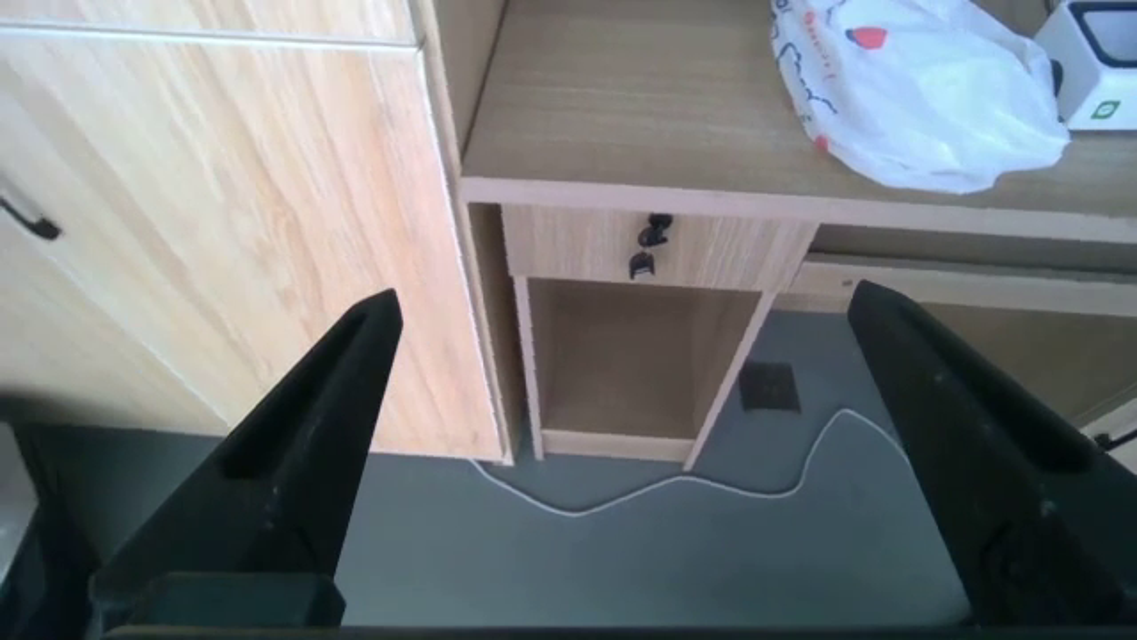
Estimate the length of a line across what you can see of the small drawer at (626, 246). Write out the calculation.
Actual span ≈ 28.4 cm
Endpoints: (507, 239), (799, 257)
Span in pixels = √((799 − 507)² + (257 − 239)²) = 293 px
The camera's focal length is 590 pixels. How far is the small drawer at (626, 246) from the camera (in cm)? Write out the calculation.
Depth = focal length × actual span ÷ span in pixels = 590 × 28.4 ÷ 293 = 57.2 cm
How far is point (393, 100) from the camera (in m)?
0.437
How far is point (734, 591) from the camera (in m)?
0.956
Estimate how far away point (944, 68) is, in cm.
42.8
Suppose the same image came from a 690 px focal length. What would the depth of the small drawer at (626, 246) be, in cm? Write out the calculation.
Depth = focal length × actual span ÷ span in pixels = 690 × 28.4 ÷ 293 = 66.9 cm
